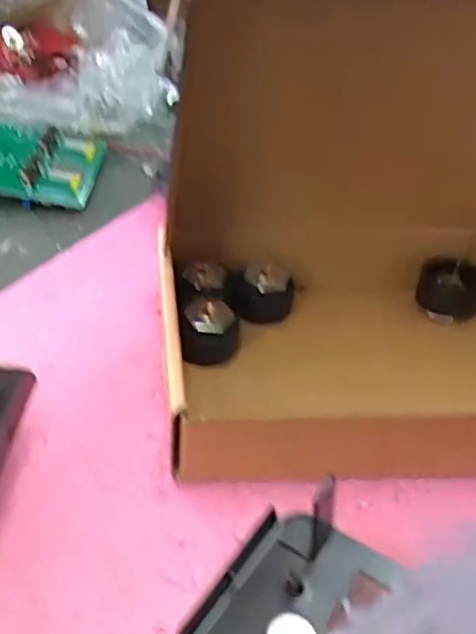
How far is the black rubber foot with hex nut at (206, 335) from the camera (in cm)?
32.0
